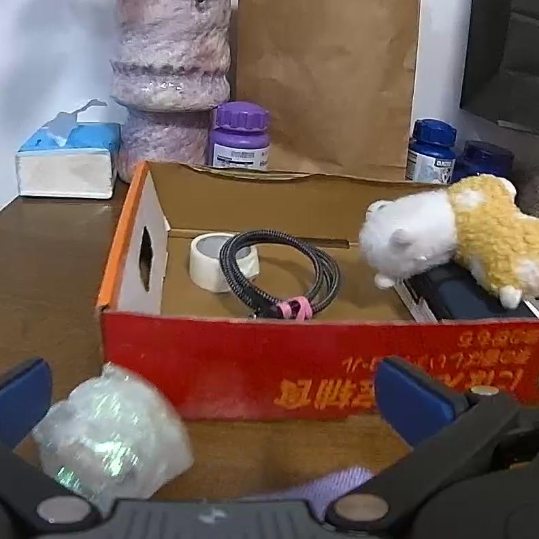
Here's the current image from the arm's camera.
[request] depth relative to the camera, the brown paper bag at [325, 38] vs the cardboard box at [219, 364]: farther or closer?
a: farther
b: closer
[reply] a
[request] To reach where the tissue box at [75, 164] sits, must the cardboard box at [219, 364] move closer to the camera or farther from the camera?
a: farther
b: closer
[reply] a
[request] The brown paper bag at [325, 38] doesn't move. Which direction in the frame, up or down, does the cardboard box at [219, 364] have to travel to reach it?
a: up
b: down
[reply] a
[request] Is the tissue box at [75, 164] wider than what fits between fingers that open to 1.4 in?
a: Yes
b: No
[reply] a
